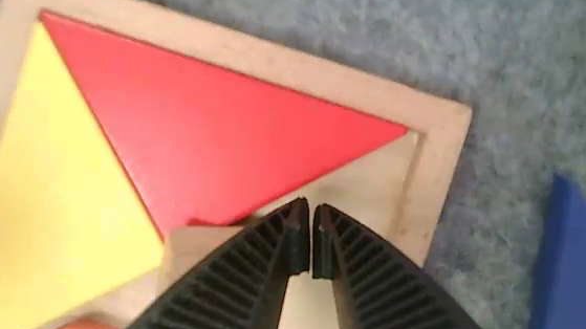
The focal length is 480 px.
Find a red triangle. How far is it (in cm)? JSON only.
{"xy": [213, 140], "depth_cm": 12.9}
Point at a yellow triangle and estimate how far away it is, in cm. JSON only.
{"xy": [78, 235], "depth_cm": 12.7}
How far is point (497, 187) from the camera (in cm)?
14.1
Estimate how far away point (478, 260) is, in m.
0.142
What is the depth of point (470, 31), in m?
0.137
